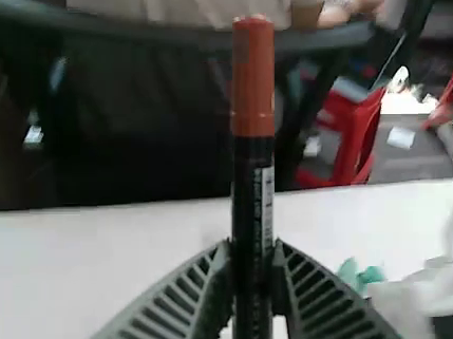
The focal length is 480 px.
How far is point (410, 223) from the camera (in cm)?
54.5
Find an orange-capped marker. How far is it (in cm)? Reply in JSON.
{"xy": [250, 138], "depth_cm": 12.2}
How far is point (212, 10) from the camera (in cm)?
62.4
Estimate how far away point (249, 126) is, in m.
0.121
